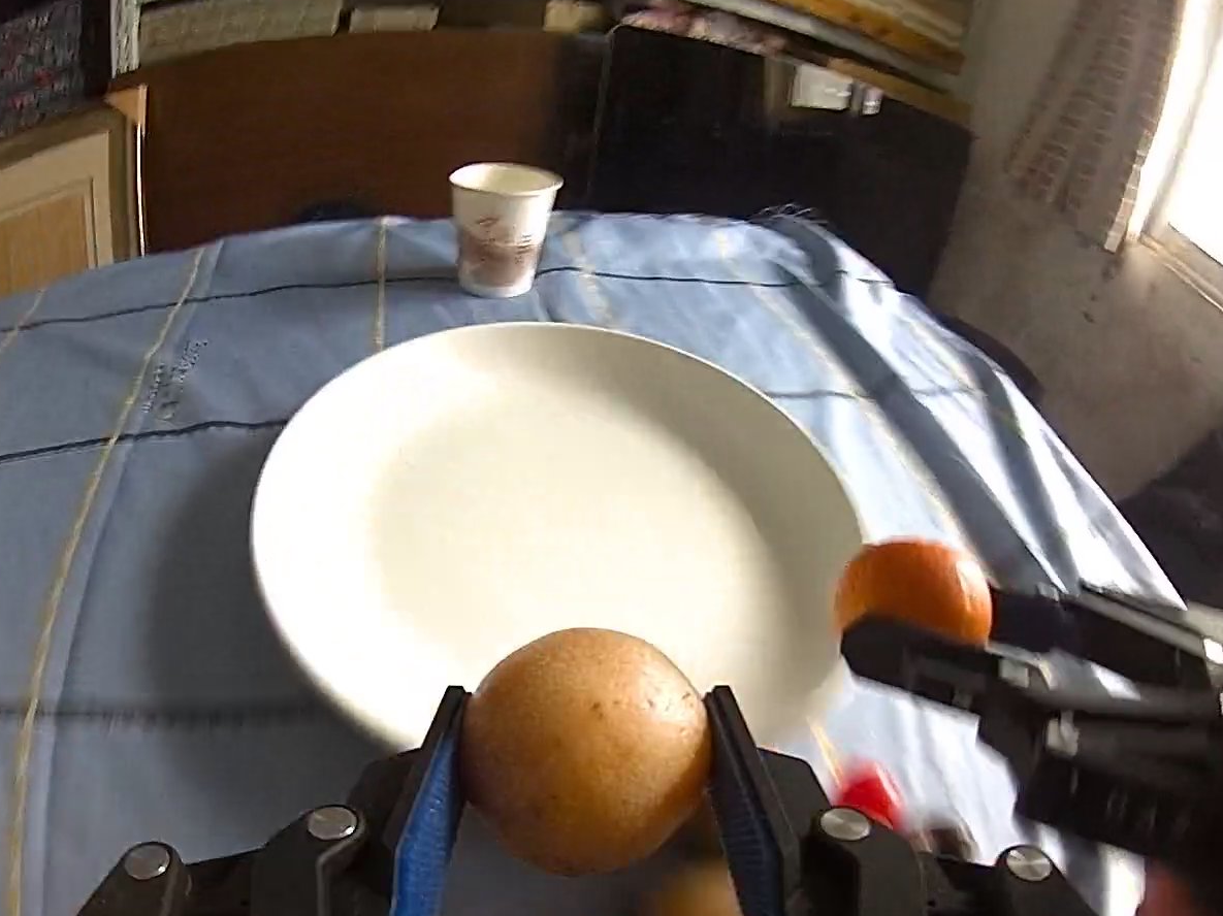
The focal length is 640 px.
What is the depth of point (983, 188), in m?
1.199
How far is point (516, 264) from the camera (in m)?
0.407
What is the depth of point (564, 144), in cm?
106.2
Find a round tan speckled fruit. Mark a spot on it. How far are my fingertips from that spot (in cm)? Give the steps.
Where the fingertips would meet: pixel (585, 713), depth ≈ 13.1 cm
Round tan speckled fruit: pixel (587, 750), depth ≈ 9.4 cm
Forward = object depth − fingertip depth = 9.4 − 13.1 = -3.7 cm
Right of the fingertips ≈ 0.0 cm
Down from the fingertips ≈ -0.4 cm
Straight-line distance = √(forward² + right² + down²) = √((-3.7)² + 0.0² + (-0.4)²) = 3.7 cm
